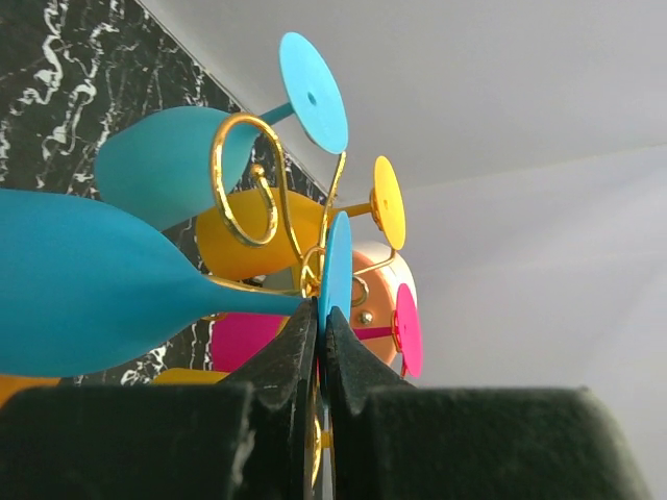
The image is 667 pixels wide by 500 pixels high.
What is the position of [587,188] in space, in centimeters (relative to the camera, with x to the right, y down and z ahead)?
(56.4, -14.0, 87.1)

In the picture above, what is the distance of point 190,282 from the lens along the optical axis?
0.521 feet

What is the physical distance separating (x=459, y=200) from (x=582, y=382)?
468mm

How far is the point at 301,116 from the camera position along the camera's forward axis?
22.3 cm

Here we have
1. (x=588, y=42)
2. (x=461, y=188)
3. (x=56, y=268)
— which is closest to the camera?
(x=56, y=268)

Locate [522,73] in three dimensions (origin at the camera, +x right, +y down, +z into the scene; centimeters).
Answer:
(34.4, -31.3, 70.6)

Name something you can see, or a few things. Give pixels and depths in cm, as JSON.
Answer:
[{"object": "gold scroll", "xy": [217, 171], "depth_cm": 14.0}]

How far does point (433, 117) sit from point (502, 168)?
258mm

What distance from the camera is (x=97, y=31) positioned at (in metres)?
0.494

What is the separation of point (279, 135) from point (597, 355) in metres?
0.758

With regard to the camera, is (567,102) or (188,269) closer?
(188,269)

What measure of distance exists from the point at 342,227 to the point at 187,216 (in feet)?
0.566

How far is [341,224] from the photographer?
0.159 meters

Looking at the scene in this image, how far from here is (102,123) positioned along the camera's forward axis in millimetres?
484

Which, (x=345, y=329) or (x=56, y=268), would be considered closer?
(x=345, y=329)

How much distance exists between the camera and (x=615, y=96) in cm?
74.0

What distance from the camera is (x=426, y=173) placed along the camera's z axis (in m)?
0.999

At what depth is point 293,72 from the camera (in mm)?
227
